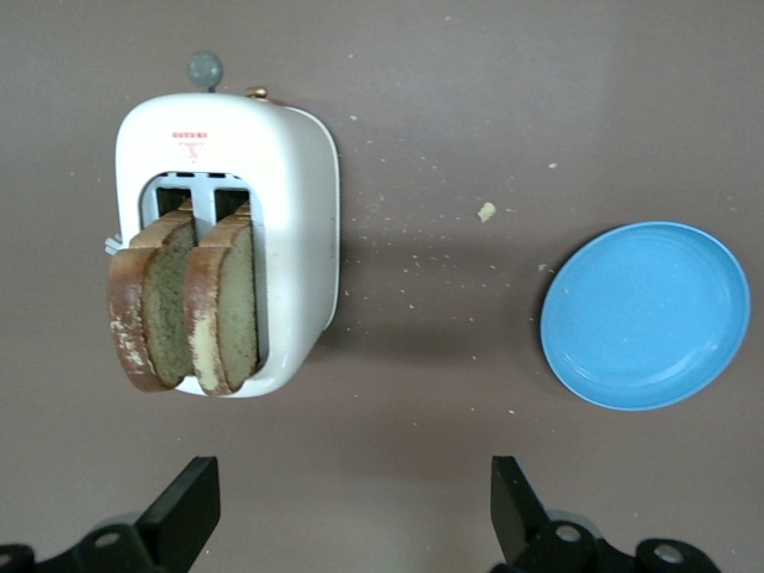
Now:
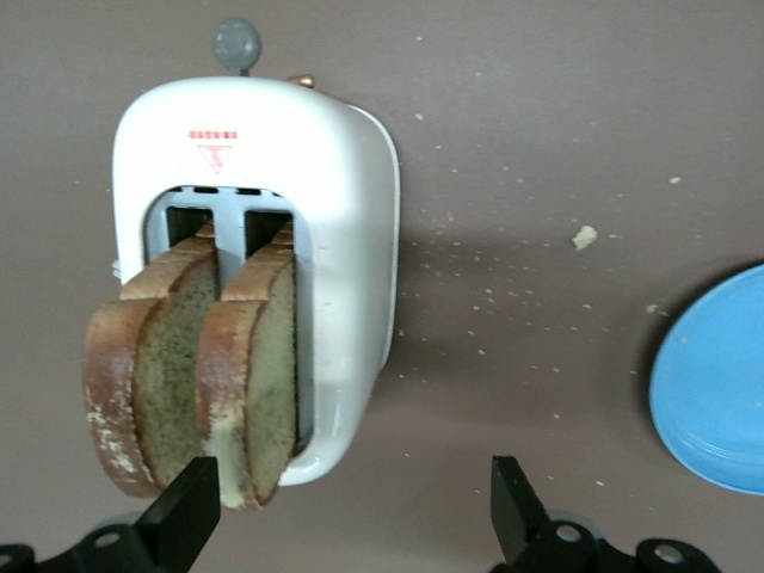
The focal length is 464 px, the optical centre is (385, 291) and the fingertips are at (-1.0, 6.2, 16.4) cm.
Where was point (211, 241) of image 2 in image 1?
[190, 213]
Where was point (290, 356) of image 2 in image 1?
[250, 295]
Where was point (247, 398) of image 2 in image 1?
[218, 308]
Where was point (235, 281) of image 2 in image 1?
[208, 235]
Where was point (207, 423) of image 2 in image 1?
[191, 324]
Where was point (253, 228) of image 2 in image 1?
[221, 203]
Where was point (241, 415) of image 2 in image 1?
[214, 318]
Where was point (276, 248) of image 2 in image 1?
[238, 217]
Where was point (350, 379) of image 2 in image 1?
[296, 312]
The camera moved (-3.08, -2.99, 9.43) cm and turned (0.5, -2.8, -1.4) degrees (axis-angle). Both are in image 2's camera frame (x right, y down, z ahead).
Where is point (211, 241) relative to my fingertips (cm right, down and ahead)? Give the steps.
Match in image 1: (190, 213)
Lens distortion: small
With the camera's turn undone = (190, 213) rotated by (-0.5, 2.8, 1.4) degrees = (218, 214)
Parallax in y = 214 - 241 = -27 px
Pixels from centre = 214 - 291 = -77 px
Depth = (focal length × move down - pixels from centre × move ahead) / parallax = (464 × (-2.99) - (-77) × 9.43) / (-27) = (-1387.36 - (-726.11)) / (-27) = -661.25 / (-27) = 24.5 cm
Right of the camera = (x - centre x) × depth / focal length = (211 - 385) × 24.5 / 464 = -9.2 cm
Down from the camera = (y - centre y) × depth / focal length = (241 - 291) × 24.5 / 464 = -2.6 cm
From the fingertips = (right, down, depth) - fingertips = (-9.2, -2.6, 24.5) - (-1.0, 6.2, 16.4) = (-8.2, -8.8, 8.1) cm
Is that point where the fingertips would close? no
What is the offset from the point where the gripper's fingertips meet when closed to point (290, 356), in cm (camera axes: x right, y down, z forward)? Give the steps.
Match in image 1: (250, 295)
Lens distortion: small
With the camera's turn undone = (250, 295) rotated by (-0.5, 2.8, 1.4) degrees = (274, 296)
Parallax in y = 296 - 356 = -60 px
Pixels from centre = 296 - 291 = 5 px
Depth = (focal length × move down - pixels from centre × move ahead) / parallax = (464 × (-2.99) - 5 × 9.43) / (-60) = (-1387.36 - 47.15) / (-60) = -1434.51 / (-60) = 23.9 cm
Right of the camera = (x - centre x) × depth / focal length = (290 - 385) × 23.9 / 464 = -4.9 cm
Down from the camera = (y - centre y) × depth / focal length = (356 - 291) × 23.9 / 464 = 3.3 cm
From the fingertips = (right, down, depth) - fingertips = (-4.9, 3.3, 23.9) - (-1.0, 6.2, 16.4) = (-3.9, -2.9, 7.5) cm
Is that point where the fingertips would close? no
